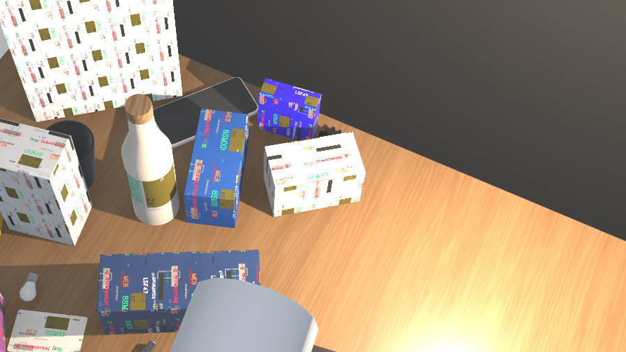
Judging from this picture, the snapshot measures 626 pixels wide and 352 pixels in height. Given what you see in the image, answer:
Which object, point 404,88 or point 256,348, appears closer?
point 256,348

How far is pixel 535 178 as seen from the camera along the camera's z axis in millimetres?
1696

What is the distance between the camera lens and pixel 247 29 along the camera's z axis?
1.718 metres

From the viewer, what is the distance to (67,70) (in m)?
1.133

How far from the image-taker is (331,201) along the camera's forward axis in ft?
3.801

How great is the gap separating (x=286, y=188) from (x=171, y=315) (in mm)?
215

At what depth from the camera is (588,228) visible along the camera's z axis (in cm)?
118.0

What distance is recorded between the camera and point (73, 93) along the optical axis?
3.859 ft

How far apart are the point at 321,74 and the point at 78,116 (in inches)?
24.83

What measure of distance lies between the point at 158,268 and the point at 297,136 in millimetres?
298

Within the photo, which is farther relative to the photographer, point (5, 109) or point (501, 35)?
point (501, 35)

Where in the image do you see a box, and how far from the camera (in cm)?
[313, 173], 110.6 cm

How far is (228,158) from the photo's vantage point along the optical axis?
3.636 ft

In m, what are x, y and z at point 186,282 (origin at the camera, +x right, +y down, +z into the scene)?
(-0.149, 0.125, 1.020)

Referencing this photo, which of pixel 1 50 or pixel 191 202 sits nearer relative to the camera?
pixel 191 202

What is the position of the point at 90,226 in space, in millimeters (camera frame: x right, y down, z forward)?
(-292, 67, 1131)

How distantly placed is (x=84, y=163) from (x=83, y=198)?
0.044m

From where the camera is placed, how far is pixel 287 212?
1.155 m
